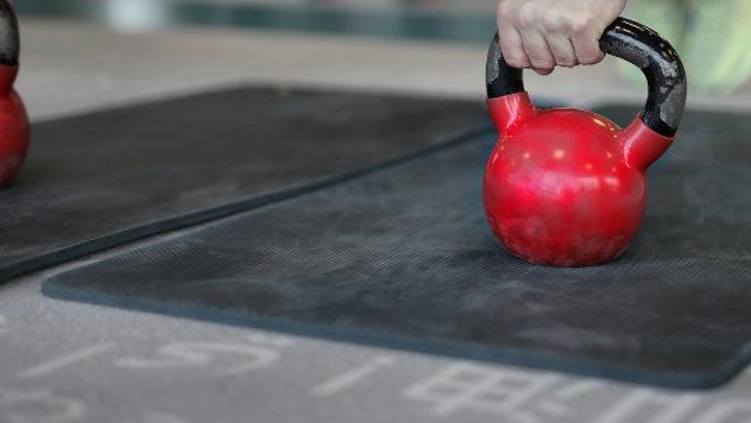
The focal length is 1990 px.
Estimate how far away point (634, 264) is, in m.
1.85
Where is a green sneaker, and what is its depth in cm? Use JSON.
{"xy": [729, 20], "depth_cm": 286.4}
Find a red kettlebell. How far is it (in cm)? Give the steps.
Pixel: (578, 158)
Opposite edges: (514, 253), (659, 38)
Span in pixels = sqrt((659 - 514)^2 + (253 - 38)^2) = 259 px
Actual span ≈ 23.6 cm
Distance = focal length * actual span / span in pixels = 1990 * 23.6 / 259 = 181.3 cm
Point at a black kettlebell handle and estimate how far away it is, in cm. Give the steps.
Pixel: (624, 49)
Opposite edges: (487, 62), (684, 77)
Span in pixels = sqrt((684 - 487)^2 + (77 - 62)^2) = 198 px
Actual span ≈ 17.9 cm
Distance = focal length * actual span / span in pixels = 1990 * 17.9 / 198 = 179.9 cm
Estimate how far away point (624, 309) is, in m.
1.72
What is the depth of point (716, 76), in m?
2.90
